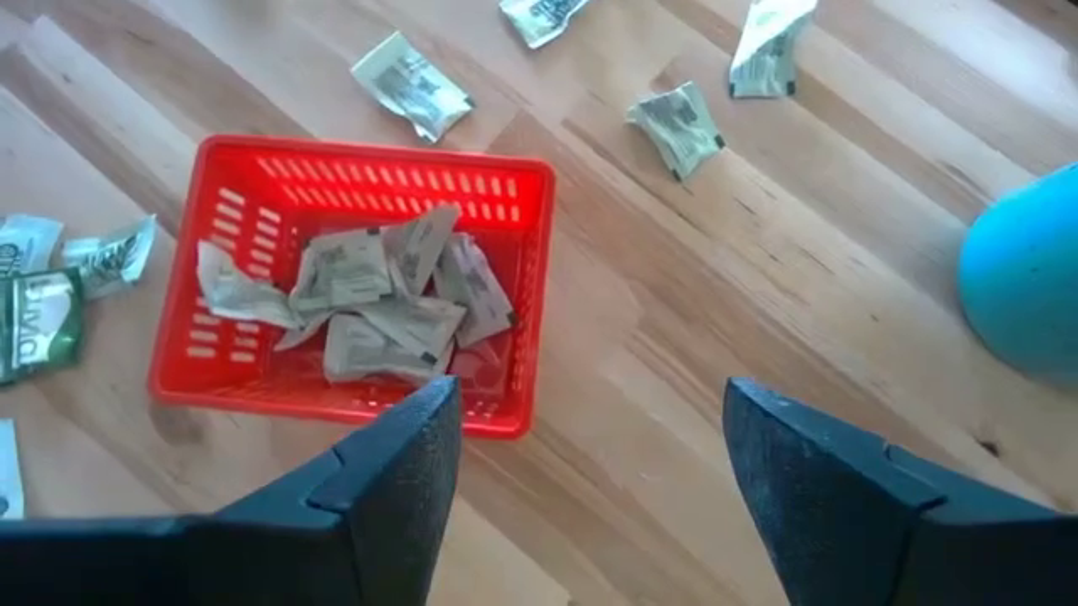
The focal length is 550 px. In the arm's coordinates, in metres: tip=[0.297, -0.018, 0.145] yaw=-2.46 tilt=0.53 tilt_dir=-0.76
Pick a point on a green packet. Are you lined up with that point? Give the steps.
Green packet: pixel (39, 295)
Going straight down, the gripper lands at: (595, 398)
Gap right in the image: about -0.280 m
Gap up in the image: about 0.049 m
Image right, in the arm's axes = (cos(yaw), sin(yaw)) = (cos(-2.46), sin(-2.46)) = (-0.777, -0.630)
Image up, in the arm's axes = (-sin(yaw), cos(yaw)) = (0.630, -0.777)
Move = gap right * image right + gap up * image up = -0.280 * (-0.777, -0.630) + 0.049 * (0.630, -0.777) = (0.248, 0.138) m
New position = tip + move = (0.297, -0.018) + (0.248, 0.138) = (0.545, 0.120) m
Distance to move = sqrt(0.248^2 + 0.138^2) = 0.284 m
Lined up (within 0.02 m)? 0.284 >= 0.02, so no
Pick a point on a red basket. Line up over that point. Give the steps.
Red basket: pixel (282, 191)
Going straight down, the gripper lands at: (595, 398)
Gap right in the image: about -0.151 m
Gap up in the image: about 0.098 m
Image right, in the arm's axes = (cos(yaw), sin(yaw)) = (cos(-2.46), sin(-2.46)) = (-0.777, -0.630)
Image up, in the arm's axes = (-sin(yaw), cos(yaw)) = (0.630, -0.777)
Move = gap right * image right + gap up * image up = -0.151 * (-0.777, -0.630) + 0.098 * (0.630, -0.777) = (0.179, 0.019) m
New position = tip + move = (0.297, -0.018) + (0.179, 0.019) = (0.476, 0.001) m
Distance to move = sqrt(0.179^2 + 0.019^2) = 0.180 m
Lined up before moving (within 0.02 m)? 0.180 >= 0.02, so no
